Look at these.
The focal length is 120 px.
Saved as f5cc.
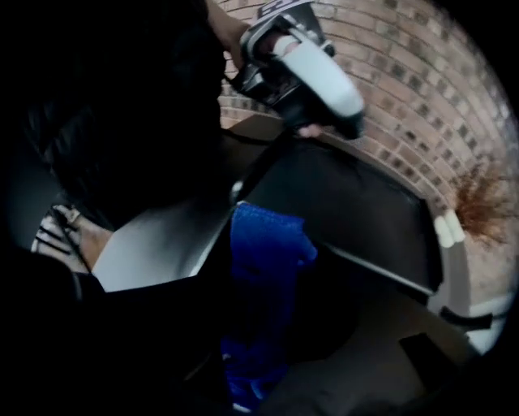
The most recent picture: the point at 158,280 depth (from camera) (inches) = 4.9
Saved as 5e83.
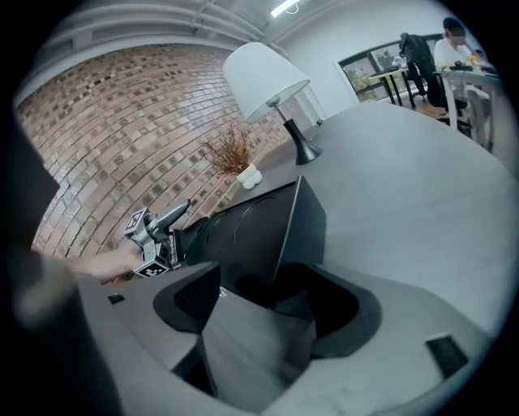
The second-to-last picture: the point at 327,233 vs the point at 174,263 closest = point at 327,233
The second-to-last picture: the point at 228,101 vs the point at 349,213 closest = point at 349,213
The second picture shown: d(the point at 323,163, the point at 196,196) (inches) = 24.1
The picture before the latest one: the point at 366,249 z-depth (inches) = 3.1
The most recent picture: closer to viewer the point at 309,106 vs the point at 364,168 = point at 364,168
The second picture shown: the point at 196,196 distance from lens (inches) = 24.4
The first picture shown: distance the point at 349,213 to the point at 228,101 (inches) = 29.9
